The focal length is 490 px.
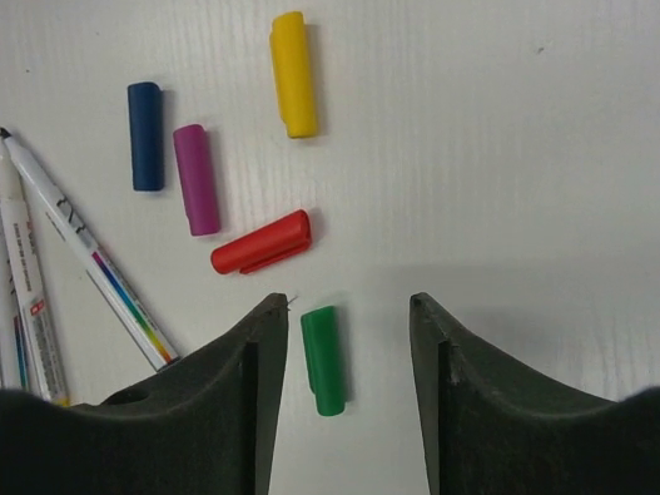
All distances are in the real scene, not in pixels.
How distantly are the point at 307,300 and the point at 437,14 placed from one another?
11.1 cm

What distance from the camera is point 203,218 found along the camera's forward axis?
19.1 centimetres

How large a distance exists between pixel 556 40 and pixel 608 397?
0.12m

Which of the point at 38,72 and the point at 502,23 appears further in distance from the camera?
the point at 38,72

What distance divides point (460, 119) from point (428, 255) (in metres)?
0.05

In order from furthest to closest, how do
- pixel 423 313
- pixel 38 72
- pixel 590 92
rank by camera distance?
1. pixel 38 72
2. pixel 590 92
3. pixel 423 313

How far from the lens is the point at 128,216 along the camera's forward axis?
0.21m

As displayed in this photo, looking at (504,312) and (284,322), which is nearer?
(284,322)

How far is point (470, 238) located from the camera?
0.17m

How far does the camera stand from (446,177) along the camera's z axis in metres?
0.17

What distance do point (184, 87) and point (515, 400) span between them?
0.565 feet

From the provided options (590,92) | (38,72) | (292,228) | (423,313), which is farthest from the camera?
(38,72)

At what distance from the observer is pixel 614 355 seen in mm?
158

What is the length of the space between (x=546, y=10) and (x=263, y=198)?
116 millimetres

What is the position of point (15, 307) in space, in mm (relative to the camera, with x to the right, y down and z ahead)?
(-146, 28, 233)

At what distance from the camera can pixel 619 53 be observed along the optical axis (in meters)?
0.15

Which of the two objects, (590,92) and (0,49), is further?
(0,49)

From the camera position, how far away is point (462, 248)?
16.9 centimetres

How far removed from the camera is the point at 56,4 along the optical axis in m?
0.21

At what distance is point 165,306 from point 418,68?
138 mm

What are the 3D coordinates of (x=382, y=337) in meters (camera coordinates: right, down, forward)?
(0.020, 0.034, 0.182)

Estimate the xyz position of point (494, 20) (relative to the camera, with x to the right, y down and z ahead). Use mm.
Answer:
(53, -73, 156)

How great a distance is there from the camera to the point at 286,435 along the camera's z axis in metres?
0.20
